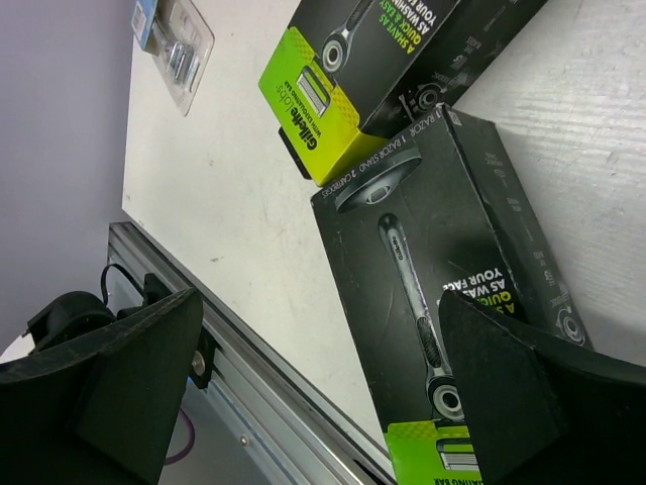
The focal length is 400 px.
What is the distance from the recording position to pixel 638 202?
16.7 centimetres

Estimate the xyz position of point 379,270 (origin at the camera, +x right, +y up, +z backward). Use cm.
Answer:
(3.0, -1.5, -20.3)

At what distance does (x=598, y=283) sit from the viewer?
179 mm

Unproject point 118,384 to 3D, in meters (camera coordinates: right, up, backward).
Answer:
(-0.046, -0.033, -0.090)

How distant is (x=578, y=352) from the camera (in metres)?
0.084

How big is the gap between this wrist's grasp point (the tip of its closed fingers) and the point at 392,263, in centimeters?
6.1

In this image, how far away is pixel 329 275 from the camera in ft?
1.006

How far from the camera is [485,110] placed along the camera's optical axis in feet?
0.699

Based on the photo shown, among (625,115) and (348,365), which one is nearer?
(625,115)

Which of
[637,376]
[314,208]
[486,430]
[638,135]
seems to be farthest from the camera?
[314,208]

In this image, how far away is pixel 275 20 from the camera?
13.46 inches

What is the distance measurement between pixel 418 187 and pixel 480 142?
36mm

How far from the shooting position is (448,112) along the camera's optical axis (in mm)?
174

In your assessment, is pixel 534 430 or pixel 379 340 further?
pixel 379 340

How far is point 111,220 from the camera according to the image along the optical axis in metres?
0.708

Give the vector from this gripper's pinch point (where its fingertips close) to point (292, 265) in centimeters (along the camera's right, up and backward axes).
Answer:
(-2.1, -0.2, -19.0)

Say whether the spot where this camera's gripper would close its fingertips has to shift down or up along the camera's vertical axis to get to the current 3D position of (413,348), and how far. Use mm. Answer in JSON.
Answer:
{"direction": "down", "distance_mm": 32}

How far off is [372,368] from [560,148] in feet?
0.467

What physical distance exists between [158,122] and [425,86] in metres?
0.439

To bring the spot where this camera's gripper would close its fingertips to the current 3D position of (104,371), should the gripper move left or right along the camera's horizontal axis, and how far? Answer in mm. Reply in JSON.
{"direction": "left", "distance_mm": 43}

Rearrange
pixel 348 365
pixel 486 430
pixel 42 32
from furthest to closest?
pixel 42 32
pixel 348 365
pixel 486 430

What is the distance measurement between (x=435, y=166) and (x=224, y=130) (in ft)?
0.955

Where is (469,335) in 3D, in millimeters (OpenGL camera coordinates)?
(44, -28, -117)

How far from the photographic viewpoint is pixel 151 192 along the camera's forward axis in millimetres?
565

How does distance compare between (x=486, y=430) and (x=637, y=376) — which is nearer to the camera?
(x=637, y=376)

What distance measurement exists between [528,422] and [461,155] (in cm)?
11.4

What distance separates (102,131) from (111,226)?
0.165 m
